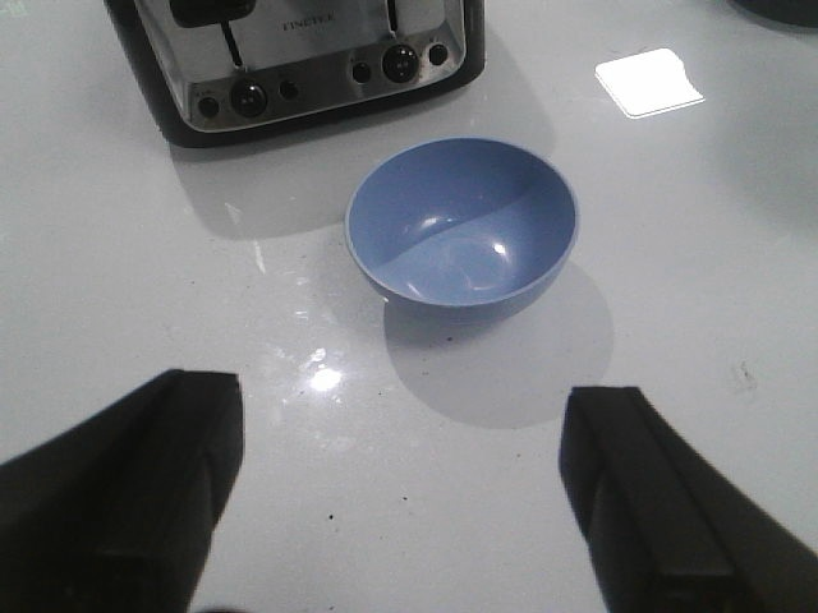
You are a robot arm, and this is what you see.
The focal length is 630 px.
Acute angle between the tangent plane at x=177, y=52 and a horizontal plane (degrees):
88 degrees
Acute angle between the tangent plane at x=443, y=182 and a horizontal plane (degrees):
65 degrees
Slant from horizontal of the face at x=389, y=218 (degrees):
67 degrees
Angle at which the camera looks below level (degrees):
54 degrees
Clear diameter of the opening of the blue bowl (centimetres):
13cm
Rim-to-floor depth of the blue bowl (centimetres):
6cm
